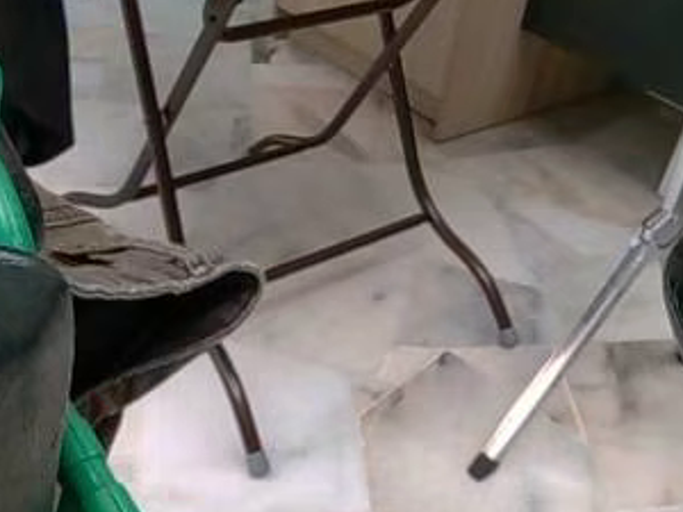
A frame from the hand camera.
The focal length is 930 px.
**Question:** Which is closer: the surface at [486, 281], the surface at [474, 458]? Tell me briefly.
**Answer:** It looks like the surface at [474, 458] is nearer.

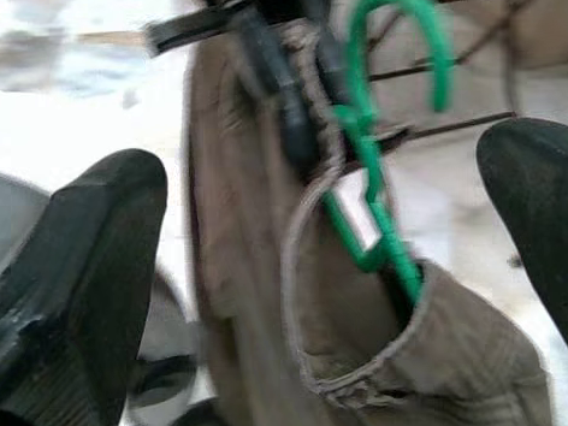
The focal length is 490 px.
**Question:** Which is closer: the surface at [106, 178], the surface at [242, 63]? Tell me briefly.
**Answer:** It looks like the surface at [106, 178] is nearer.

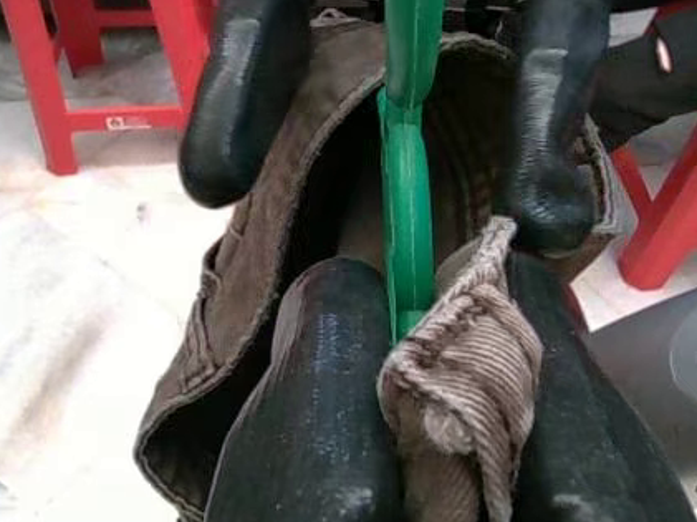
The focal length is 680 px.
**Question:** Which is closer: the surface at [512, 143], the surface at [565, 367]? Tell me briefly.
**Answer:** It looks like the surface at [565, 367] is nearer.

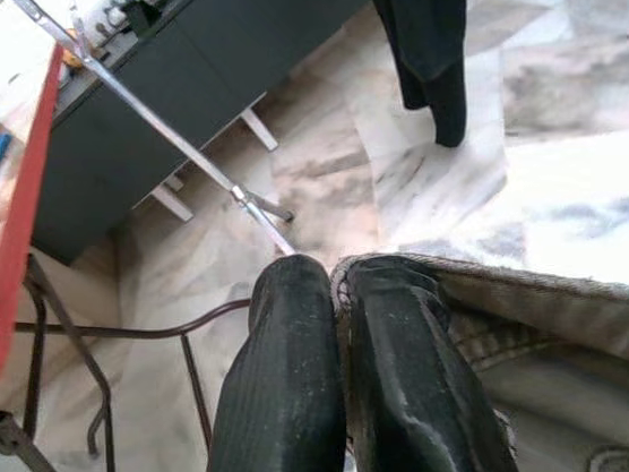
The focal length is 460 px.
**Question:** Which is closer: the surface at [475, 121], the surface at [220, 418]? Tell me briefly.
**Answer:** It looks like the surface at [220, 418] is nearer.

